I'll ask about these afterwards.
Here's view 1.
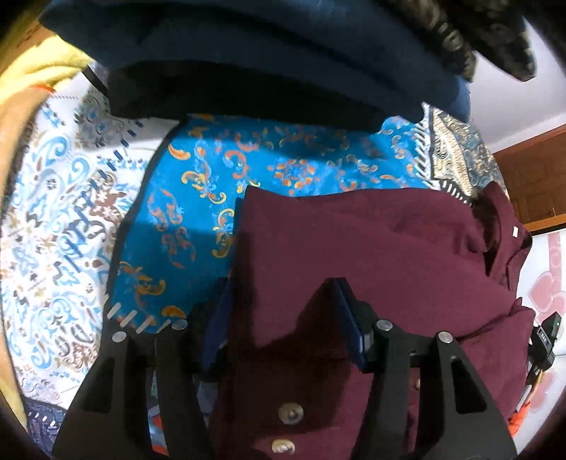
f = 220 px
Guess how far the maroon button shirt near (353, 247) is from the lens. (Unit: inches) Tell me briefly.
It's 4.6 inches away.
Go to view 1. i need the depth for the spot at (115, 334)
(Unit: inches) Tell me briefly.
The depth is 2.2 inches.
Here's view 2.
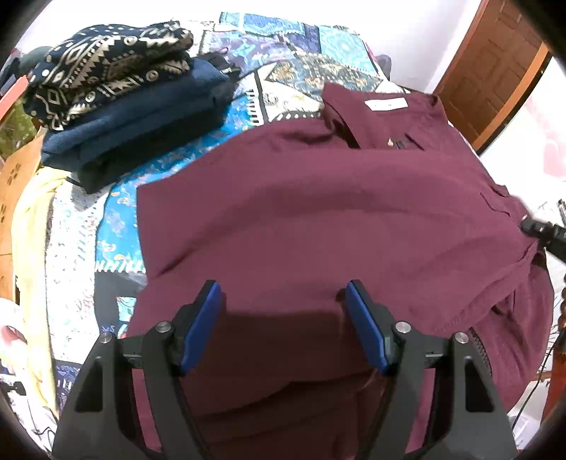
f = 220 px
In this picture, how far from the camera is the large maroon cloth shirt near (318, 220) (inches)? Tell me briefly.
It's 6.3 inches away.
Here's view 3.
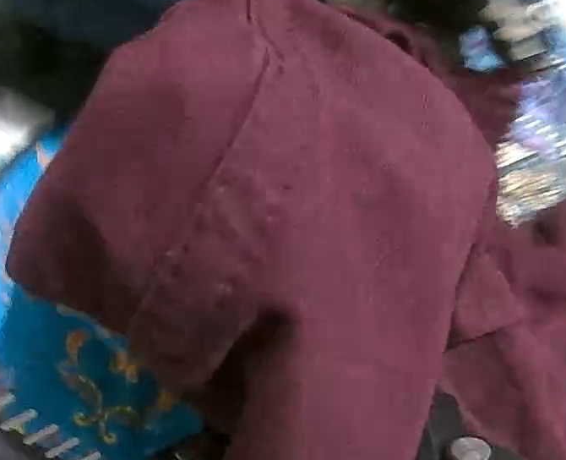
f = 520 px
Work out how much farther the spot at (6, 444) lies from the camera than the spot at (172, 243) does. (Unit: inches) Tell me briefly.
About 3.5 inches.
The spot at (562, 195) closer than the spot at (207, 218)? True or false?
false
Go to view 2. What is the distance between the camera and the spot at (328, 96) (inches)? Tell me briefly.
I'd say 8.2 inches.
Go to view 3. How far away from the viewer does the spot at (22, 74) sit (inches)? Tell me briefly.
I'd estimate 8.3 inches.
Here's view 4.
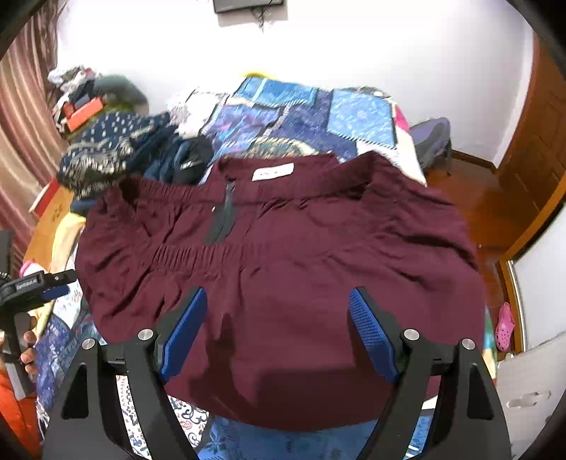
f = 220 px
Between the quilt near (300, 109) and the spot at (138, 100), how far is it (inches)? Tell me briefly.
That's roughly 55.6 inches.
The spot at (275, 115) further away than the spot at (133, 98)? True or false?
false
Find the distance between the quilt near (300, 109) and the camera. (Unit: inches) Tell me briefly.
Its depth is about 20.5 inches.
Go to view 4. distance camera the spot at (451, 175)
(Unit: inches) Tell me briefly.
45.0 inches from the camera.
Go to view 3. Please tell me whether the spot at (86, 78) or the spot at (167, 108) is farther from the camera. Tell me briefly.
The spot at (86, 78), it's more distant.
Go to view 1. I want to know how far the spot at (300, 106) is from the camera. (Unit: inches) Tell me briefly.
The spot at (300, 106) sits about 5.3 inches away.
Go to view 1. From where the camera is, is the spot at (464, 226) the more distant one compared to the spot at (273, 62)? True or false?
true
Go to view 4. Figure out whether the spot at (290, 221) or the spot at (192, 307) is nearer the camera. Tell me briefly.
Going with the spot at (192, 307).
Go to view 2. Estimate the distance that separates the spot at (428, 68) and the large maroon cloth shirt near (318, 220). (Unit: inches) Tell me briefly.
Approximately 91.2 inches.
